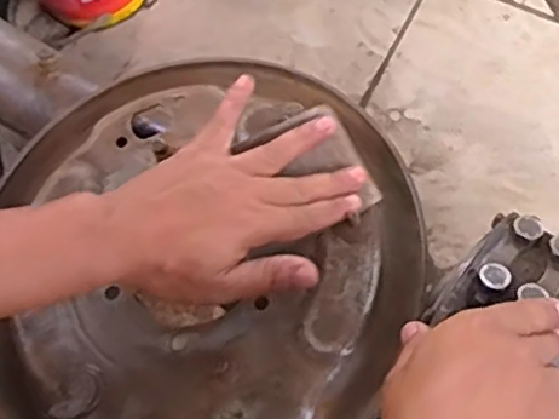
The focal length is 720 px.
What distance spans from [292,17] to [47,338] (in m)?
0.61

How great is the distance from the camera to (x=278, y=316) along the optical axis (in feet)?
1.54

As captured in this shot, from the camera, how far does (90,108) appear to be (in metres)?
0.55

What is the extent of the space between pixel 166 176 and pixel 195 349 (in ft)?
0.36

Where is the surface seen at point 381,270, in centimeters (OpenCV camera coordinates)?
(6.8, 4.0, 47.3)

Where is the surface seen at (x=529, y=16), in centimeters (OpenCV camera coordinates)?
(33.4, -25.8, 92.0)

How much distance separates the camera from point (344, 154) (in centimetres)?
49.6

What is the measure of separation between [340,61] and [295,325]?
54.8 cm

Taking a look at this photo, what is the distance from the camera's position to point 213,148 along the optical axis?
0.47m

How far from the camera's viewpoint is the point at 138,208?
16.94 inches

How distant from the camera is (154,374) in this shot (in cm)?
47.2

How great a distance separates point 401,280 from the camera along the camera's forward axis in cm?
47.2

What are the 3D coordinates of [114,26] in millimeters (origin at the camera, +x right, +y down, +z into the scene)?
(-215, -245, 980)

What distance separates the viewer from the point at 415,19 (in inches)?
36.94

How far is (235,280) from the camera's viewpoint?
435 mm

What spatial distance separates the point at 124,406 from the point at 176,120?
7.83 inches
